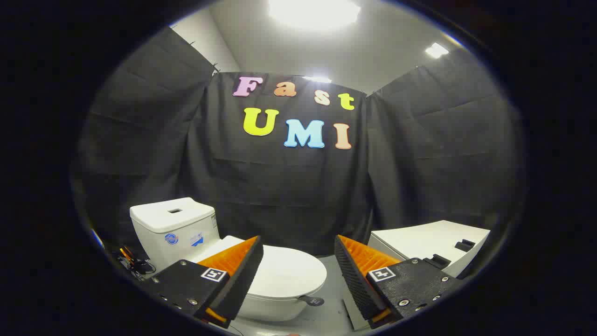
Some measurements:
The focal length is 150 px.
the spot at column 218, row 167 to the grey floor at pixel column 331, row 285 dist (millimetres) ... 1287
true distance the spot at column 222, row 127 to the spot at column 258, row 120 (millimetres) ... 350
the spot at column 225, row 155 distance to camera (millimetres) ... 1161
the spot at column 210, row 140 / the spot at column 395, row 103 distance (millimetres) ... 1759
